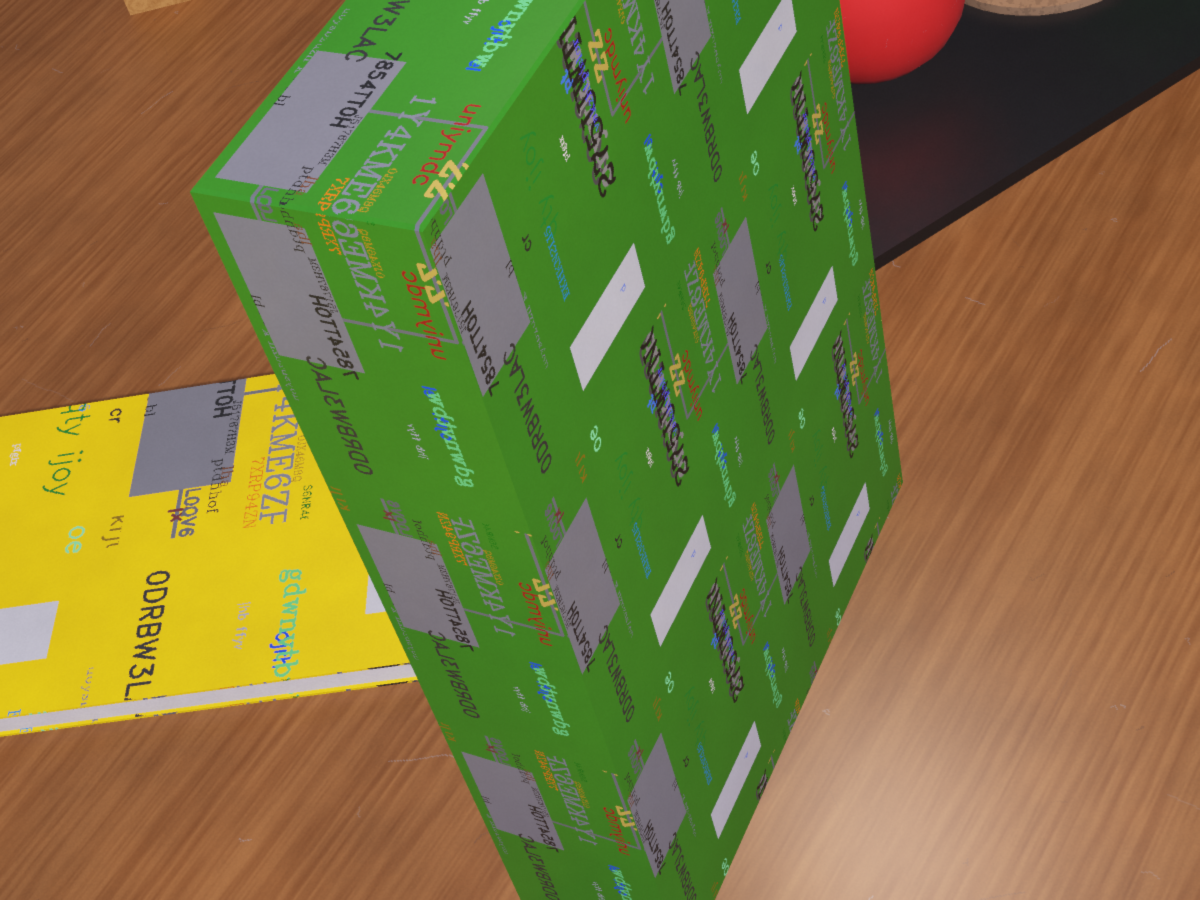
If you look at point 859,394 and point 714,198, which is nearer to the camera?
point 714,198

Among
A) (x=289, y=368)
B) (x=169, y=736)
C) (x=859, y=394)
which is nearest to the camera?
(x=289, y=368)

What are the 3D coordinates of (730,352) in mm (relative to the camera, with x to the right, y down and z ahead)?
(34, -25, 504)

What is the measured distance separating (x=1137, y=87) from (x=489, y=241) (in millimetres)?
476

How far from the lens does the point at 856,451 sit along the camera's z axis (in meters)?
0.618

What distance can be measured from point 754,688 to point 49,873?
0.245 metres

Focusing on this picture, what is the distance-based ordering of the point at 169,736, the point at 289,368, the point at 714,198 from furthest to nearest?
1. the point at 169,736
2. the point at 714,198
3. the point at 289,368

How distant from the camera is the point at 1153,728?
0.589 meters

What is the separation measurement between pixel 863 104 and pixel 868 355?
0.746ft

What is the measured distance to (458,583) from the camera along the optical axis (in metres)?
0.451

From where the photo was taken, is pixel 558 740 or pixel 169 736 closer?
pixel 558 740

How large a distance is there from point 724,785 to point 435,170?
0.260 metres

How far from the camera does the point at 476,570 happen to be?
1.453ft

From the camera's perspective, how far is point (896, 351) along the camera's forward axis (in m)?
0.716

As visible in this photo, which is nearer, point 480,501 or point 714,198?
point 480,501

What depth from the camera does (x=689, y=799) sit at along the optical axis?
0.543m

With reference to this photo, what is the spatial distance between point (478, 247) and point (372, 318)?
0.027 m

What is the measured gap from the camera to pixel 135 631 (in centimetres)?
68.4

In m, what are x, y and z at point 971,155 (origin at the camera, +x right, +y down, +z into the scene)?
(0.148, -0.117, 0.770)

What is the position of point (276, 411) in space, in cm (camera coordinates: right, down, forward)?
(-12.5, -1.5, 74.5)

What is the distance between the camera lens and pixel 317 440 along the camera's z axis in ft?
1.410

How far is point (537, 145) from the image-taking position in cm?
38.9

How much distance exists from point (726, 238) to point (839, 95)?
7.8cm
